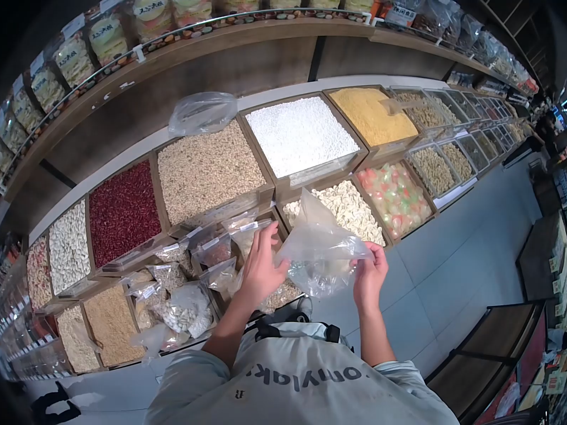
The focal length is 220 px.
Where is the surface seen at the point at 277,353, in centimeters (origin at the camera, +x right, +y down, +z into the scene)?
(-1.9, 28.5, 37.3)

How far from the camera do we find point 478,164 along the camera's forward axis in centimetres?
106.5

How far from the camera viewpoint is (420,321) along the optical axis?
57.05 inches

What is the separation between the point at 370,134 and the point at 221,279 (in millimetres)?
719

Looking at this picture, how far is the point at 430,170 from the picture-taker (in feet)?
3.134

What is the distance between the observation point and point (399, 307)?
4.702 feet

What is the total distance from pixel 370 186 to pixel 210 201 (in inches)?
24.28

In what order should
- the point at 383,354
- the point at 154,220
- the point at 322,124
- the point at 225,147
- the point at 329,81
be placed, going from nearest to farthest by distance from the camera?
the point at 383,354 → the point at 154,220 → the point at 225,147 → the point at 322,124 → the point at 329,81

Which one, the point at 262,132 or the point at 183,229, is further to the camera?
the point at 262,132

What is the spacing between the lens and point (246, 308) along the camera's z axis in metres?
0.383

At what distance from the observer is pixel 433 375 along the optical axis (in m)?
1.215

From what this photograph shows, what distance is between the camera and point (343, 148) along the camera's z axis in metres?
0.704

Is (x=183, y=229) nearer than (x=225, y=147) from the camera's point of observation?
Yes

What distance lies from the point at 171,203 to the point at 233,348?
44.0 centimetres

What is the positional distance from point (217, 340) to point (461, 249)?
255.4cm

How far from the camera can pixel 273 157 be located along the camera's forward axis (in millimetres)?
670

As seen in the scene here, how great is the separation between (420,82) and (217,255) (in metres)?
1.541

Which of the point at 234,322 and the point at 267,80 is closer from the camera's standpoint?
the point at 234,322

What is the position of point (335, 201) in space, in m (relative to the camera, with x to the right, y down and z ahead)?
(0.185, -0.041, 0.753)

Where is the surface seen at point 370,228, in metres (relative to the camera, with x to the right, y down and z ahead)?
(0.324, 0.059, 0.759)

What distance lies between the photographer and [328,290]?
47.7 centimetres

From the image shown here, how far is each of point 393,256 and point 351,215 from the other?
107.5cm

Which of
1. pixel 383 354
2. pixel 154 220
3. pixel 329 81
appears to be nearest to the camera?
pixel 383 354
